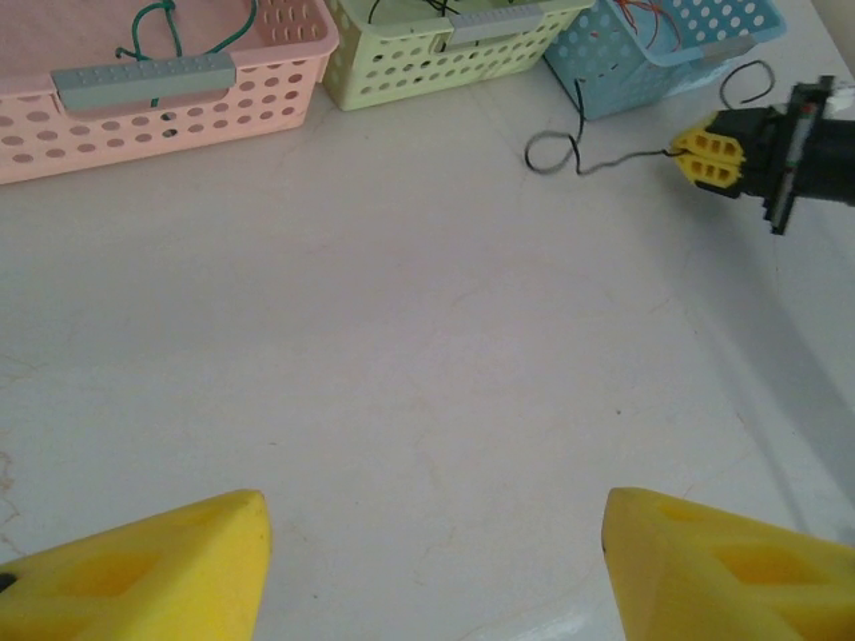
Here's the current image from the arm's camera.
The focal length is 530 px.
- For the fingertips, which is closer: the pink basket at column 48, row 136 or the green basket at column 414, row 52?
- The pink basket.
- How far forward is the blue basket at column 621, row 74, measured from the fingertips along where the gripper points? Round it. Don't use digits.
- Thirty-seven centimetres.
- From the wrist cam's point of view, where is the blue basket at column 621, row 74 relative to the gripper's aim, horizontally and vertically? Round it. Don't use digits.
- Right: fourteen centimetres, up: seven centimetres.
